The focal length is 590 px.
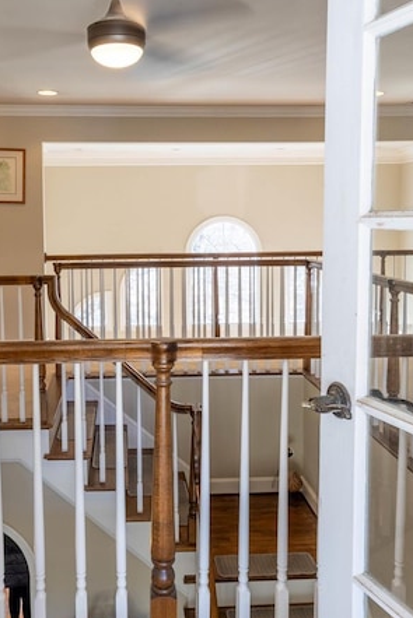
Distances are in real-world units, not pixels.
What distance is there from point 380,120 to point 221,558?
14.8ft

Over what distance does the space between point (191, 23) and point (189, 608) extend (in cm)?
394

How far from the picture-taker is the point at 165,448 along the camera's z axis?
1.81m

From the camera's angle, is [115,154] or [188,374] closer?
[188,374]

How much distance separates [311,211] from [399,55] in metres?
8.23

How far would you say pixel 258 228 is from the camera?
898 cm

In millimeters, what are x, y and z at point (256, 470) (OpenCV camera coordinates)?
(474, 1584, 6142)

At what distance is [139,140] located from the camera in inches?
215

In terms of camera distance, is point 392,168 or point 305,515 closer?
point 392,168

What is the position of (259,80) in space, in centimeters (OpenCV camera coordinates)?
(41, -181, 454)

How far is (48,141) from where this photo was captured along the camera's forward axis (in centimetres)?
532

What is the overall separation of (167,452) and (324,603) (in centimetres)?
63

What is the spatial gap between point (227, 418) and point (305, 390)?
0.92 m

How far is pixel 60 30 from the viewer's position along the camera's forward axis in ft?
10.5

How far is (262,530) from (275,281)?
7.55 feet

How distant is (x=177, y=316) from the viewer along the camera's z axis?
6.73m

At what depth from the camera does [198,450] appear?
411cm

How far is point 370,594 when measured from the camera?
3.83 ft

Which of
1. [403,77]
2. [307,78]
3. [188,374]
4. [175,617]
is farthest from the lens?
[188,374]

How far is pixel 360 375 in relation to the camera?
115cm

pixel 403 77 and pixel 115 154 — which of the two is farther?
pixel 115 154

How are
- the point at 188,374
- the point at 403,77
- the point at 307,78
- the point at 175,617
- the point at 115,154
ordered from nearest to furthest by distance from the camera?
the point at 403,77, the point at 175,617, the point at 307,78, the point at 188,374, the point at 115,154

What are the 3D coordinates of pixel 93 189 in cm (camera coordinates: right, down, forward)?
(-171, -181, 856)
